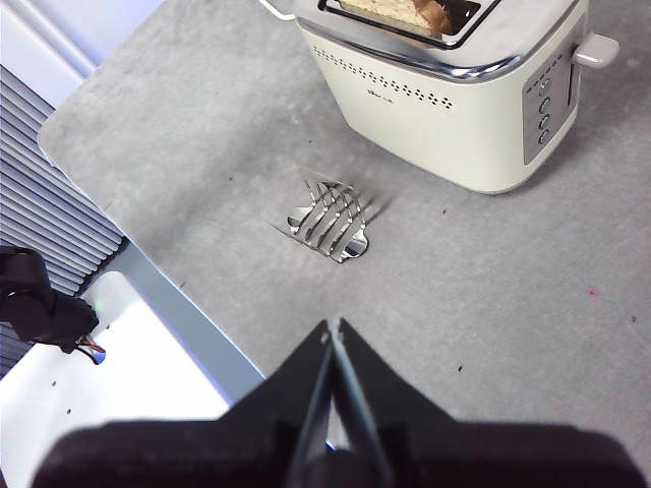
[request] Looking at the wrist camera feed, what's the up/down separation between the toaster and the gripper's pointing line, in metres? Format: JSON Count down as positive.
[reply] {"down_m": -0.045}
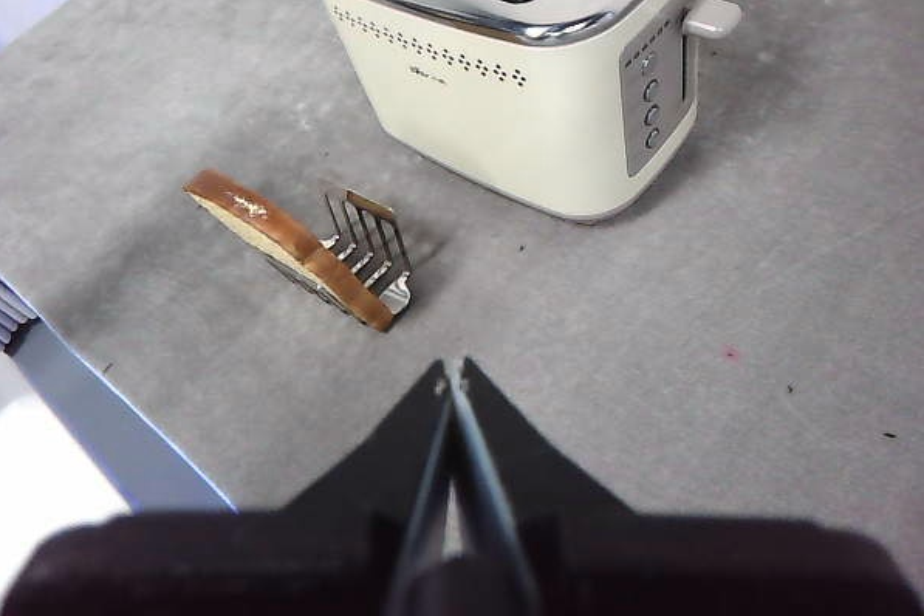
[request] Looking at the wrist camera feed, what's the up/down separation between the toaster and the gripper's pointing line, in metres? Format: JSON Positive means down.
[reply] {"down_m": -0.048}
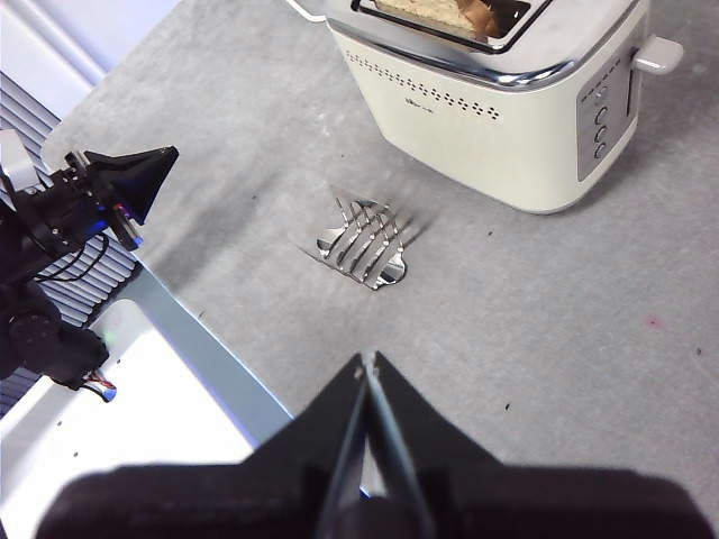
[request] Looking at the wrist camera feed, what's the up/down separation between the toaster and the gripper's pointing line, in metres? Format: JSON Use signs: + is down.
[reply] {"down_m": -0.044}
